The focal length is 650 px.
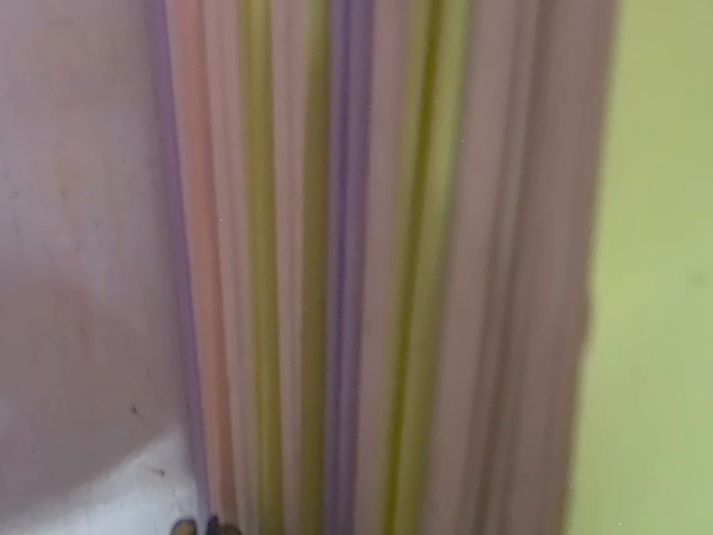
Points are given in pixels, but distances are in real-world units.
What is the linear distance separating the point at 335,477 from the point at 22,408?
5.2 centimetres

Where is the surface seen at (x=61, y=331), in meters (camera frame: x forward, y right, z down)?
(0.097, -0.047, 0.010)

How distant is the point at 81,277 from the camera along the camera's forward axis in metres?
0.10

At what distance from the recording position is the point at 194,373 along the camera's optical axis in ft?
0.35

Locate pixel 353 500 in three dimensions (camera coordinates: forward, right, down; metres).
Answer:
(0.081, -0.001, 0.025)

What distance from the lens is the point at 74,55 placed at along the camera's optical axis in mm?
86

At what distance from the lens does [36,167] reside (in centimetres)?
8.7

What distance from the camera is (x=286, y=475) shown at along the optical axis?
91mm

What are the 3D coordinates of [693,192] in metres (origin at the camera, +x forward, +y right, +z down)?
(0.066, 0.028, -0.007)

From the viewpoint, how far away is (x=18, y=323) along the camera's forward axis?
0.09 m

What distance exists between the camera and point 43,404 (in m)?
0.10

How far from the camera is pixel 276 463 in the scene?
92 millimetres

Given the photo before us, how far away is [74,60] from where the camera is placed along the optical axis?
0.09m
